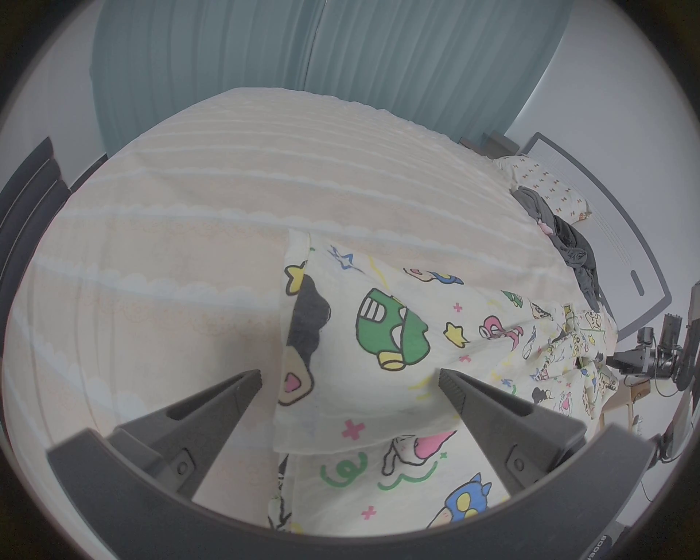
### For this image, determine the depth of the spot at pixel (518, 240). Measure in millimeters. Format: JSON
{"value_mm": 311}

### The spot at pixel (270, 427): more than 30 mm from the lens or not? Format: JSON
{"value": true}

### Can you tell how far the spot at pixel (272, 427) is from the camera? Measure in millimeters. Format: JSON
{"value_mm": 76}

### How much distance separates the camera from the spot at pixel (185, 310)? Measure in millimeters. Format: JSON
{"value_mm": 95}

### For the spot at pixel (302, 157) and the spot at pixel (423, 263), how much farther from the camera is the first? Measure in millimeters. Format: JSON
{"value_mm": 60}

### Find the depth of the spot at pixel (471, 239). Measure in millimeters. Format: JSON
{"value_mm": 235}

### I'd like to know the distance between the spot at pixel (185, 310) and the spot at pixel (518, 240). Measure in millimeters. Format: JSON
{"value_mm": 520}

